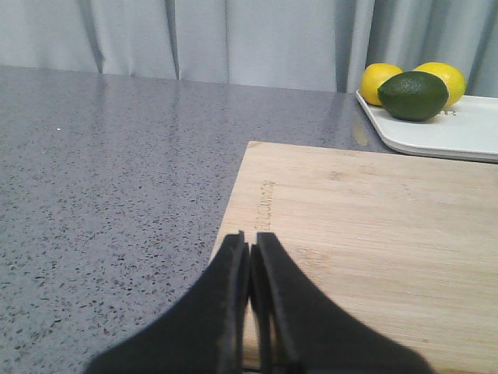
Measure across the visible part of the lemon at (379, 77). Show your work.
Physical span ≈ 6.0 cm
Endpoints: (365, 100), (388, 64)
Span in pixels = √((388 - 365)² + (100 - 64)²) = 43 px
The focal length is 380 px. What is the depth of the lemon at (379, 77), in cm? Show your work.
Depth = focal length · physical span / span in pixels = 380 · 6.0 / 43 = 53.0 cm
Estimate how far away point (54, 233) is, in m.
0.25
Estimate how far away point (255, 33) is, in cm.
63.6
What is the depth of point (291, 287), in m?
0.09
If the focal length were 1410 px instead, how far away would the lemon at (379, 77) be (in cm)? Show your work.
Depth = focal length · physical span / span in pixels = 1410 · 6.0 / 43 = 196.7 cm
